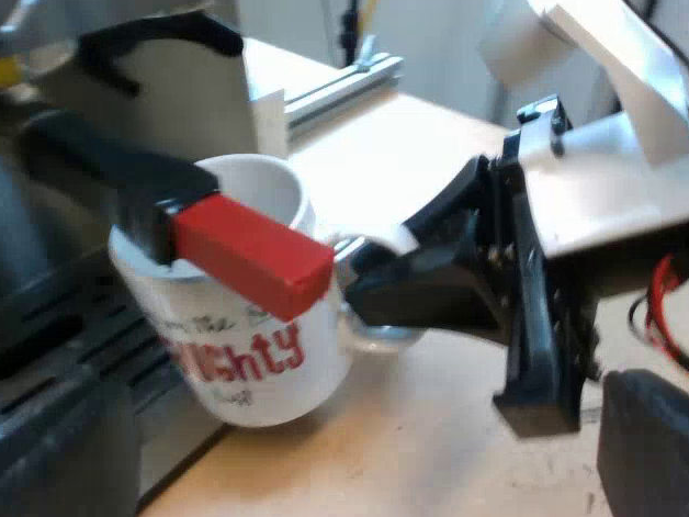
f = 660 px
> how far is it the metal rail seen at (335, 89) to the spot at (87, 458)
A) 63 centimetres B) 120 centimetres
A
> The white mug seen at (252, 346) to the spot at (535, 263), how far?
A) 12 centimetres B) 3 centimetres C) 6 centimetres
A
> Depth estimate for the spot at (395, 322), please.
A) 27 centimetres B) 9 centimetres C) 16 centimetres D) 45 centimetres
A
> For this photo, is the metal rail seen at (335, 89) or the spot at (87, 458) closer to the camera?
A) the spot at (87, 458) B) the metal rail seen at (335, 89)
A
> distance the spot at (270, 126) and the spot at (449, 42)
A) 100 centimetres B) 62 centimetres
A
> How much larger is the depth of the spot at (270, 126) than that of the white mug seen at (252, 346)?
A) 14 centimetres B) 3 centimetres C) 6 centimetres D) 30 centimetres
D
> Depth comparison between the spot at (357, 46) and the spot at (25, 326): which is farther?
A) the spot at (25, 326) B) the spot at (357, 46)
B
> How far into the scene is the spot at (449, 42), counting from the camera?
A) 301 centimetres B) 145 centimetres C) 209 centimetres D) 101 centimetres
B
